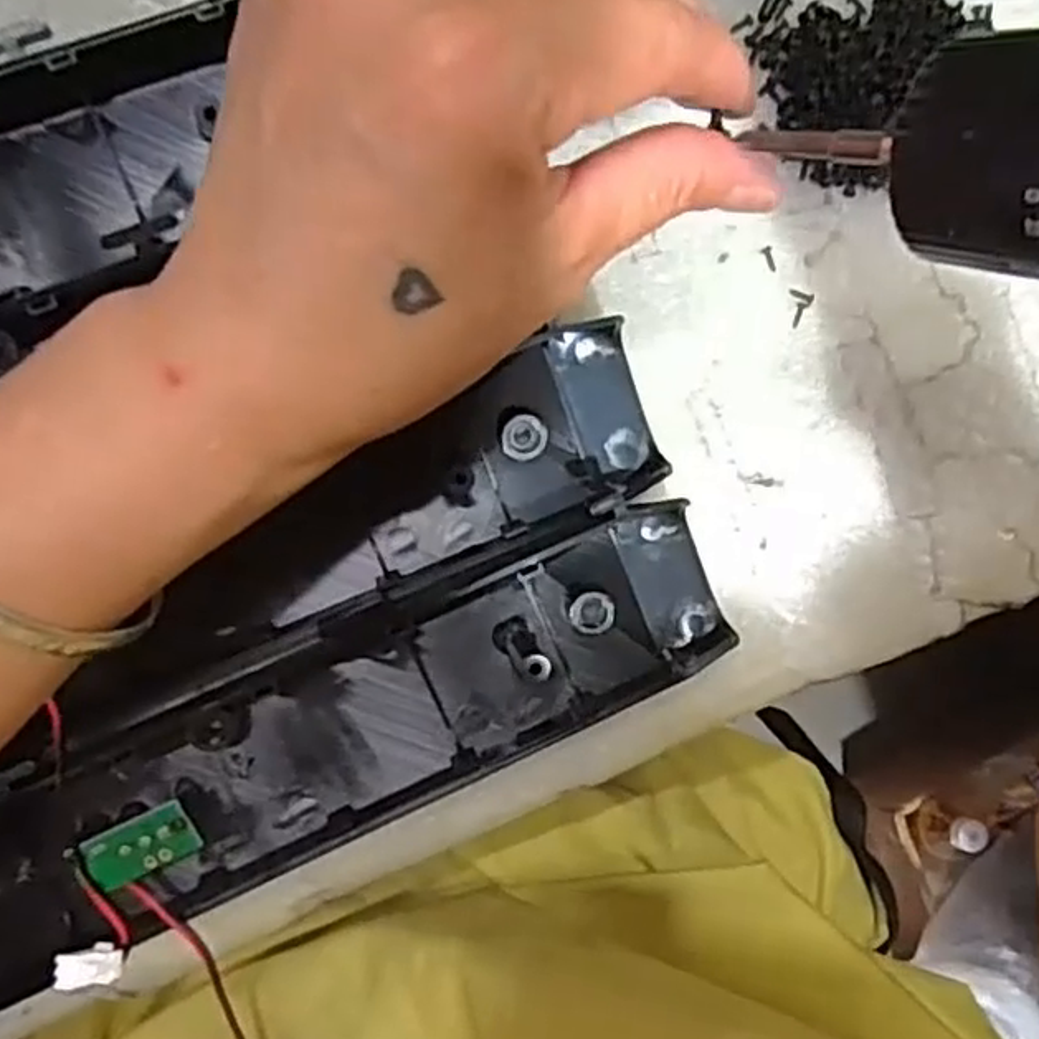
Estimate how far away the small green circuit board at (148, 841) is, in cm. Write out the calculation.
Edges: (85, 874), (194, 823)
Physical size ≈ 3.1 cm
Size in pixels = √((194 − 85)² + (874 − 823)²) = 120 px
Focal length ≈ 1010 px
Distance from the camera = focal length × physical size ÷ size in pixels = 1010 × 3.1 ÷ 120 = 26.1 cm
